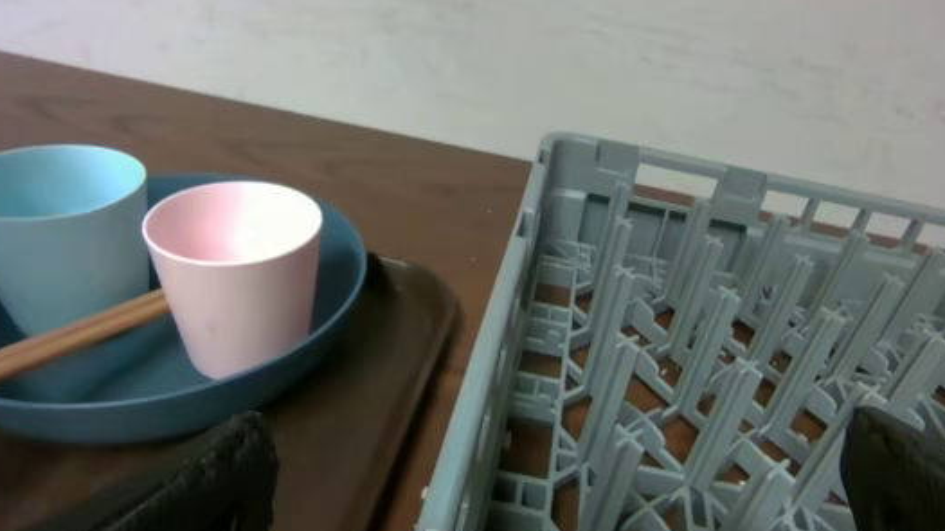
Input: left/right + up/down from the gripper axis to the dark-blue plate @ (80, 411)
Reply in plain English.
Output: The sideways and vertical offset from the gripper's axis to the dark-blue plate @ (80, 411) is 0.177 m to the left and 0.076 m down.
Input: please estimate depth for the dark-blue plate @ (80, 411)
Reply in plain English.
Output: The camera is 0.219 m from the dark-blue plate @ (80, 411).
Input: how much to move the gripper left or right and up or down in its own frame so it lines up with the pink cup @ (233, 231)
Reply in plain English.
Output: To center the pink cup @ (233, 231) on the tool axis, the gripper moves 0.164 m to the left and 0.047 m down.
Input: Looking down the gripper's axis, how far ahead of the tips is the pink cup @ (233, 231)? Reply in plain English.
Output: About 0.205 m, forward only.
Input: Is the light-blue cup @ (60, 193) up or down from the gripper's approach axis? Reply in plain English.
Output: In the gripper's own frame, the vertical direction toward the light-blue cup @ (60, 193) is down.
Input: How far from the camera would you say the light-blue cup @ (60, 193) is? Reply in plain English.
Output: Depth: 0.295 m.
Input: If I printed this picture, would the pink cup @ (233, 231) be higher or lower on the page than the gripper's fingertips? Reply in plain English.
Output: In the picture, the pink cup @ (233, 231) appears higher than the gripper's fingertips.
